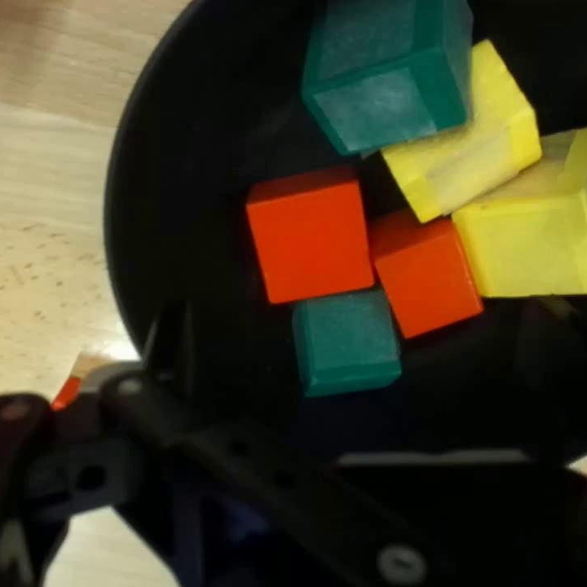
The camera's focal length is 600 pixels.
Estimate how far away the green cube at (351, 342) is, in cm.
21.4
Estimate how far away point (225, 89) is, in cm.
17.6
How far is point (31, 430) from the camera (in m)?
0.098
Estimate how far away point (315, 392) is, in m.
0.215
